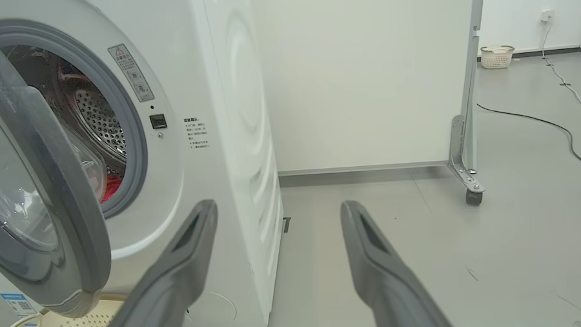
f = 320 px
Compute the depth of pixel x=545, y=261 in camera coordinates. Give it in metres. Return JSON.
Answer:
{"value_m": 0.677}
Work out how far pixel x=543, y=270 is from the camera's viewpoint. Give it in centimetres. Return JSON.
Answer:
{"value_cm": 65.4}
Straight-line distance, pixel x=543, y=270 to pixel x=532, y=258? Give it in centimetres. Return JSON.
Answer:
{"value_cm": 4.1}
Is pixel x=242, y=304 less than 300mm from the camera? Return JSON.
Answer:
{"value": false}
